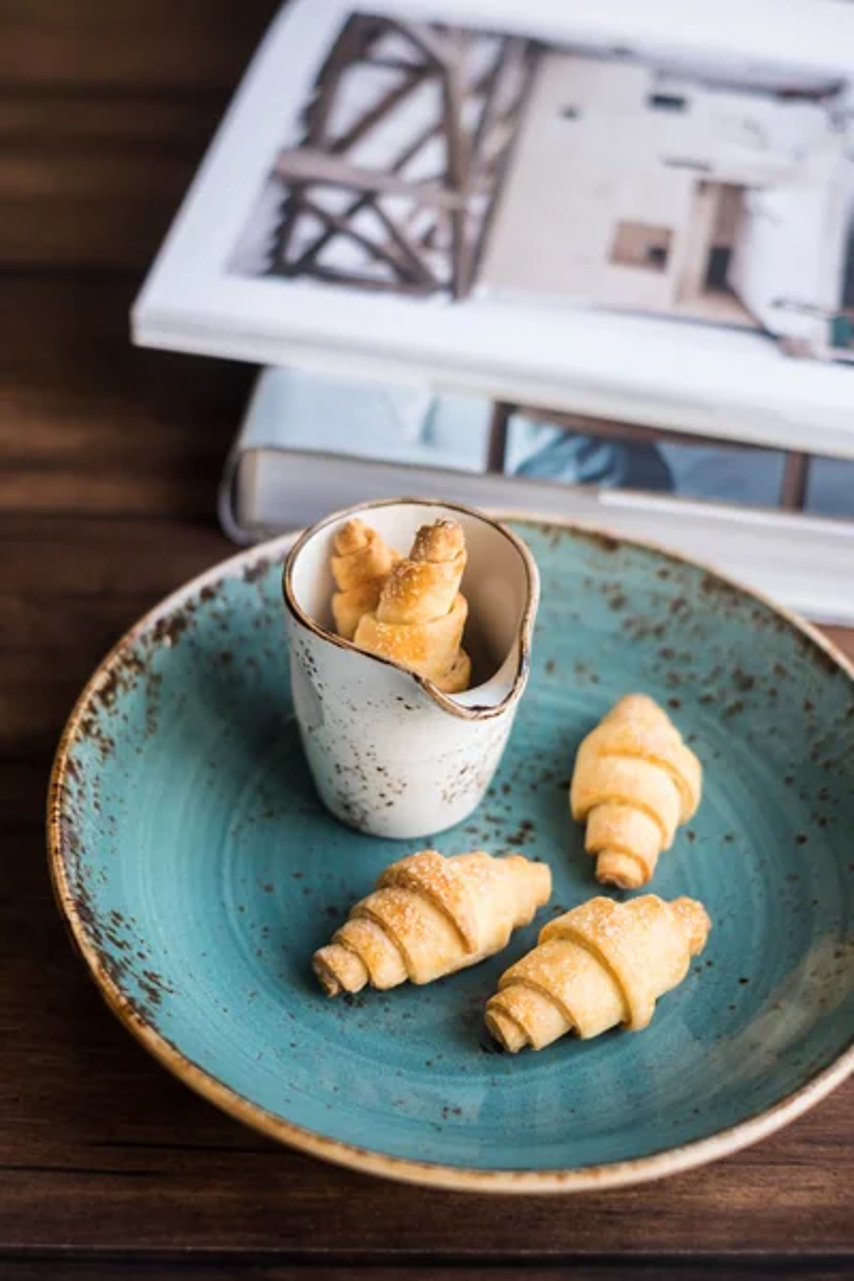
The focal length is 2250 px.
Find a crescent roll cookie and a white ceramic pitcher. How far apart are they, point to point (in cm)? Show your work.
Crescent roll cookie: at (432, 919), depth ≈ 56.5 cm
White ceramic pitcher: at (396, 707), depth ≈ 57.3 cm
Offset across the image ≈ 5.4 cm
Depth offset = 57.3 − 56.5 = 0.8 cm
Total distance = √(offset across the image² + depth offset²) = √(5.4² + 0.8²) = 5.5 cm
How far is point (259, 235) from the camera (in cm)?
74.1
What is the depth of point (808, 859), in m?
0.613
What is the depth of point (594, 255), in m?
0.753
